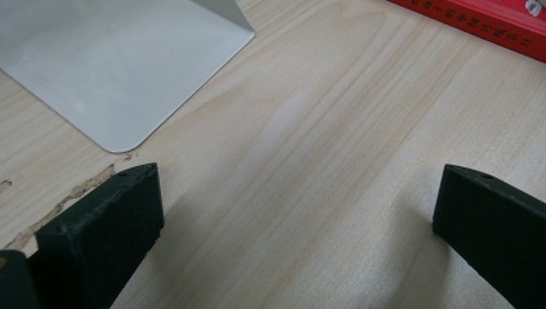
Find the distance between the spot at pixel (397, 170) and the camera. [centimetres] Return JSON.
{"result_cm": 10.5}
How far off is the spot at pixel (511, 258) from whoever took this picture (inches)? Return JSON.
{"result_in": 2.5}
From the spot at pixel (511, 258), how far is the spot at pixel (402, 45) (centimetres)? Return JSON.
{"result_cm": 10.6}
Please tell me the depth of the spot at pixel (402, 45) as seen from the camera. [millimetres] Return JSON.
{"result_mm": 135}
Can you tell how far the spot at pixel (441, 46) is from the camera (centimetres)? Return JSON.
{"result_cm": 13.5}
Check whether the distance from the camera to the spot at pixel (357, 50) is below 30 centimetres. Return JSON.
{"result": true}
